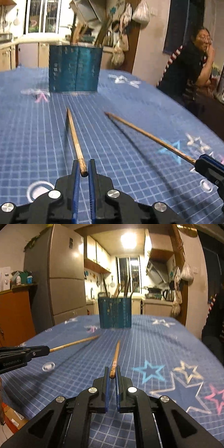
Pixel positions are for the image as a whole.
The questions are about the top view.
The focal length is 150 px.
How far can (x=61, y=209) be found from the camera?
0.203 ft

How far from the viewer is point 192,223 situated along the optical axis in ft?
0.445

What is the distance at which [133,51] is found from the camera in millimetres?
1415

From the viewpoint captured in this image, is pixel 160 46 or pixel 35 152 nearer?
pixel 35 152

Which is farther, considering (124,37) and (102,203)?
(124,37)

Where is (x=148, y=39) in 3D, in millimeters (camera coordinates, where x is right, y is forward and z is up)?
(399, 1394, 744)

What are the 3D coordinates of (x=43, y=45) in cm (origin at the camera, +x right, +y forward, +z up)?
(-122.6, 245.4, 131.7)

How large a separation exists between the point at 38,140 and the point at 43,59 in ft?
9.353

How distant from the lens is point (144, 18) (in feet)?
3.982

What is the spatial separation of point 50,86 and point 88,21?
2424 millimetres

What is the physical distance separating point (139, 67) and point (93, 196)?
1553 millimetres

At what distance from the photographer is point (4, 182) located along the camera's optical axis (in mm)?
136

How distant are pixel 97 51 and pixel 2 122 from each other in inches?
11.61

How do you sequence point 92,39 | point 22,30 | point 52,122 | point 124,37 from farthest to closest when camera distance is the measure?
point 22,30
point 92,39
point 124,37
point 52,122

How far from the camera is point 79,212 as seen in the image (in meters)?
0.134

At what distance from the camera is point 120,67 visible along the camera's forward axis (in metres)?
1.575

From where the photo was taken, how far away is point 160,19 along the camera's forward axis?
133.1 centimetres

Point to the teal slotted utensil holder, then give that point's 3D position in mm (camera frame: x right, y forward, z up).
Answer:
[74,70], at (-96, 387, 114)
